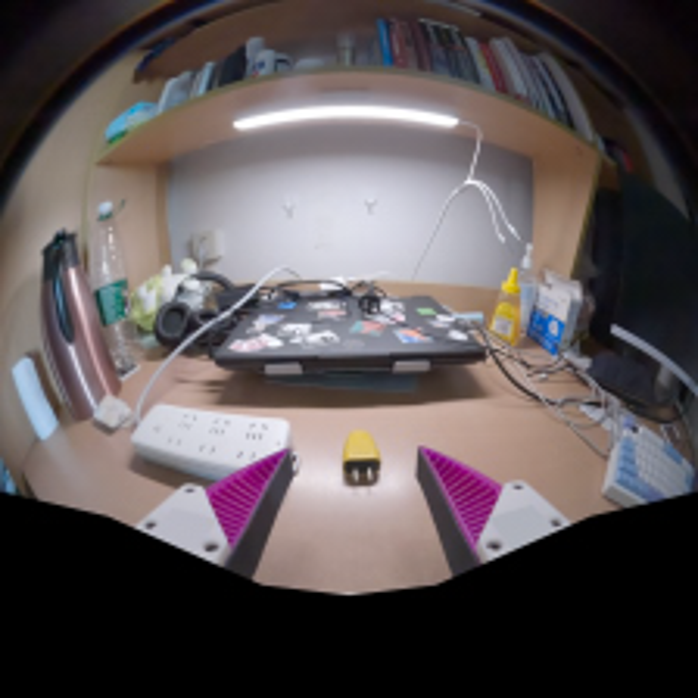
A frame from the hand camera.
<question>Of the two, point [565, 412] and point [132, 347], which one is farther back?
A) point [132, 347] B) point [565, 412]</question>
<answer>A)</answer>
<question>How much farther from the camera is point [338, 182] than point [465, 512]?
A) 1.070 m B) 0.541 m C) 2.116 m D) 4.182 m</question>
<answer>B)</answer>
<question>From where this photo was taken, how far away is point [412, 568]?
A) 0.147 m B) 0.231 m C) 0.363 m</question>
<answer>A)</answer>
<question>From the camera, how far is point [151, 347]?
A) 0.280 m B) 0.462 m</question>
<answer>B)</answer>
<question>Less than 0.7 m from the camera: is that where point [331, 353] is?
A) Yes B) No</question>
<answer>A)</answer>
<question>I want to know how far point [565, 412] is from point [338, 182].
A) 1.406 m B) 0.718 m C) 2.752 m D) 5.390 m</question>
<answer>B)</answer>
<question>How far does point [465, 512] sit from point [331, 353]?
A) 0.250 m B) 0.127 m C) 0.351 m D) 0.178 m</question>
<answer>A)</answer>
